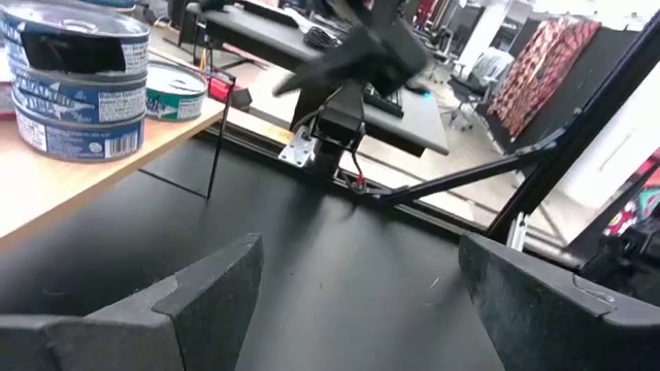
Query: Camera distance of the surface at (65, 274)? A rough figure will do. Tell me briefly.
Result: The camera sees the surface at (65, 274) at a depth of 33 centimeters.
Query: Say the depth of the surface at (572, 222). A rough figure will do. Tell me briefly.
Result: The surface at (572, 222) lies at roughly 329 centimeters from the camera.
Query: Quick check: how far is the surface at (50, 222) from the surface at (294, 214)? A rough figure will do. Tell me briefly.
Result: Straight-line distance, the surface at (50, 222) to the surface at (294, 214): 34 centimeters.
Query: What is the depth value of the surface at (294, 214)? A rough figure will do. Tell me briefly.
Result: The depth of the surface at (294, 214) is 54 centimeters.
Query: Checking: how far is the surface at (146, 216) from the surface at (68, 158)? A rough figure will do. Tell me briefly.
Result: A string stretched from the surface at (146, 216) to the surface at (68, 158) would measure 19 centimeters.
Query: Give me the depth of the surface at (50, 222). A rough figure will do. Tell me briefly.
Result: The distance between the lens and the surface at (50, 222) is 22 centimeters.
